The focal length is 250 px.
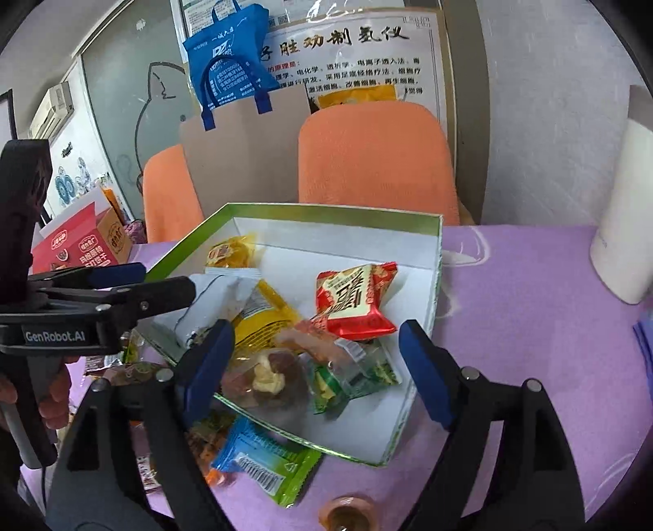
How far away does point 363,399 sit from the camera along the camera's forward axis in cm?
16.2

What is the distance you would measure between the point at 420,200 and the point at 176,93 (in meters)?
1.078

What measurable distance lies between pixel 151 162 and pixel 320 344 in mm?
1023

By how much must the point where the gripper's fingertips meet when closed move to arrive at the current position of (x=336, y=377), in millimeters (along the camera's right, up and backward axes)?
(12, -35, -7)

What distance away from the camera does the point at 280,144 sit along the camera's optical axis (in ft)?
2.075

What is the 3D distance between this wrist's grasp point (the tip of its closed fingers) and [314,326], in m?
0.042

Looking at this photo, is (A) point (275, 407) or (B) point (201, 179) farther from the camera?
(B) point (201, 179)

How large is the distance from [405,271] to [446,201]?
34.6cm

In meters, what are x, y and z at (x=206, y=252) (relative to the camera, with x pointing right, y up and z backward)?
(-0.145, 0.006, -0.312)

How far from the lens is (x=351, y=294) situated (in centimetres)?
19.3

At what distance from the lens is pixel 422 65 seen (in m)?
0.585

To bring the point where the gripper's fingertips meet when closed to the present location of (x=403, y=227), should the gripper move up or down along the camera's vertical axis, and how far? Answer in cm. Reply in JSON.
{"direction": "up", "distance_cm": 6.6}

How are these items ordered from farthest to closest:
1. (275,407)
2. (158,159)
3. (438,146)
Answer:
(158,159) > (438,146) > (275,407)

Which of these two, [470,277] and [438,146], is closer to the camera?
[470,277]

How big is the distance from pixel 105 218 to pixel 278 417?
0.490m

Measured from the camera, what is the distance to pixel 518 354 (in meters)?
0.149

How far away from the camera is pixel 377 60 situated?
608 mm

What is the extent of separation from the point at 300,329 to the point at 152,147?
1316mm

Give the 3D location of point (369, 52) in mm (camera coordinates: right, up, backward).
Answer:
(174, 657, -593)

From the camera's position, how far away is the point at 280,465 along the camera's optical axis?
11.7 centimetres

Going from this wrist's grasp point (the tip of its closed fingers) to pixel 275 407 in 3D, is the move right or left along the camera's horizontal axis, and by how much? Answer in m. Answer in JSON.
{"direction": "left", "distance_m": 0.028}

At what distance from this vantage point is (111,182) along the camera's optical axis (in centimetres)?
117.8

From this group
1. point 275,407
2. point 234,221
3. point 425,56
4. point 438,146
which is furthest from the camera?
point 425,56

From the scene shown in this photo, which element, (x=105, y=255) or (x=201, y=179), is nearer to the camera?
(x=105, y=255)

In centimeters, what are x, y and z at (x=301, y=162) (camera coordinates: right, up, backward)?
(-3.1, 21.9, -55.5)

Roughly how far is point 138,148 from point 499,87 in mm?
1608

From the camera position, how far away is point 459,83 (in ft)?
1.906
